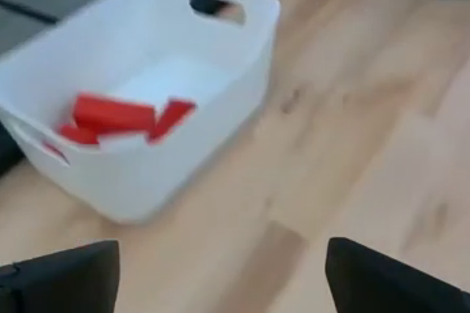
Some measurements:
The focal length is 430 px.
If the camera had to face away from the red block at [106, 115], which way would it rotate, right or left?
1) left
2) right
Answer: 2
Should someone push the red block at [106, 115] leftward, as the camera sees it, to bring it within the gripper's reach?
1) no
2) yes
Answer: 1
